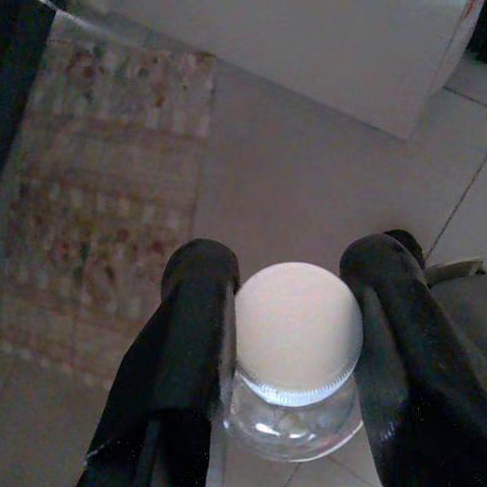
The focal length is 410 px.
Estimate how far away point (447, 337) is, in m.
0.064
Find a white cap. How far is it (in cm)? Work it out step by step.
Location: (297, 314)
Opposite edges: (298, 263), (298, 405)
Apparent size = 405 − 263 = 142 px
Physical size ≈ 2.9 cm
Distance from the camera = focal length × physical size ÷ apparent size = 410 × 2.9 ÷ 142 = 8.4 cm
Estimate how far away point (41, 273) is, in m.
0.787
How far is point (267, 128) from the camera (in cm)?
63.5
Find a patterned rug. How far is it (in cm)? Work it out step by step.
Location: (107, 151)
Opposite edges: (69, 373), (124, 47)
Apparent size = √((124 − 69)² + (373 − 47)²) = 331 px
Physical size ≈ 60.4 cm
Distance from the camera = focal length × physical size ÷ apparent size = 410 × 60.4 ÷ 331 = 74.8 cm
